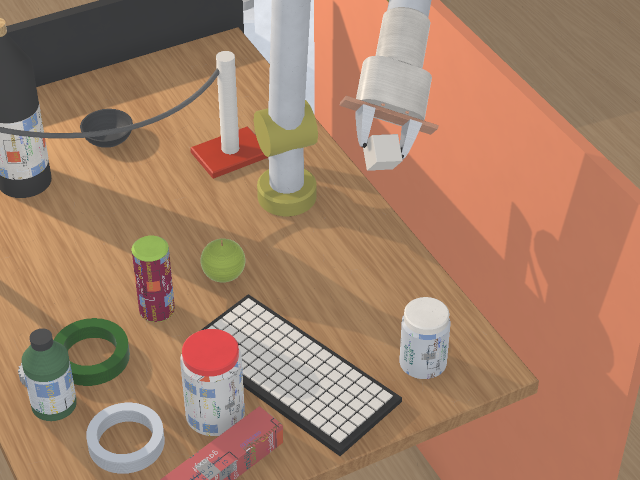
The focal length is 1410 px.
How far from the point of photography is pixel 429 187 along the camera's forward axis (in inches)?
99.64

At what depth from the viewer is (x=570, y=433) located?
2.351 meters

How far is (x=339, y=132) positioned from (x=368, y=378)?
3.044 ft

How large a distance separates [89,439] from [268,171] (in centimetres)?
59.0

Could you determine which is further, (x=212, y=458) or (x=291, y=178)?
(x=291, y=178)

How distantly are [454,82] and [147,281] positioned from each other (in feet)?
2.083

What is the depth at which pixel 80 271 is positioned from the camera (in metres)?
2.170

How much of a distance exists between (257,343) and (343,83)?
83.2cm

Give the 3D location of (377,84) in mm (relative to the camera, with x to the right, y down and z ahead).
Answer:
(74, -200, 1814)

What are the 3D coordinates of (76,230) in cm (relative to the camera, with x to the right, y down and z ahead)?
(-38.7, -1.5, 223.8)

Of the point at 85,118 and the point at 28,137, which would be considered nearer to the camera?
the point at 28,137

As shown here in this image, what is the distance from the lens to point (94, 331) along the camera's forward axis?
2059 mm

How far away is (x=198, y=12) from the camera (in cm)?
258.1

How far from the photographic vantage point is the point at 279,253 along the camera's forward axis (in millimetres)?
2200

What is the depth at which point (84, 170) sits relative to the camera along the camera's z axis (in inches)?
92.31

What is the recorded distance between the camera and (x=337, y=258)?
219.2cm

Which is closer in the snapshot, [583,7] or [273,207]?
[273,207]
